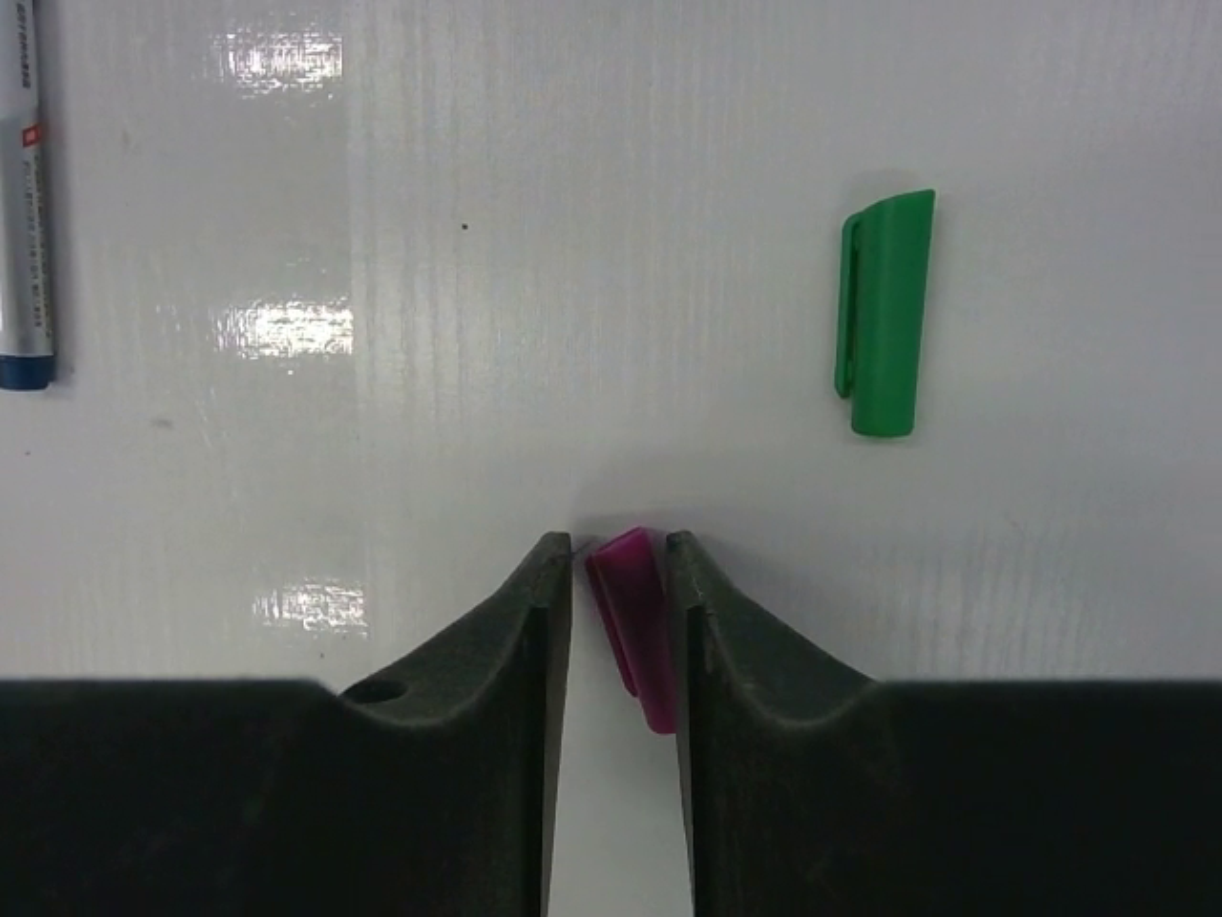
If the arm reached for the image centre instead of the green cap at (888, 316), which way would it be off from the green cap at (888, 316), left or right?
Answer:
Left
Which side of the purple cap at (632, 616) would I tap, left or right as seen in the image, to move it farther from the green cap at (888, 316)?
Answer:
Right
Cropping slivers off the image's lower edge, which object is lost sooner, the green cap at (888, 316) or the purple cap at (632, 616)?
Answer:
The purple cap
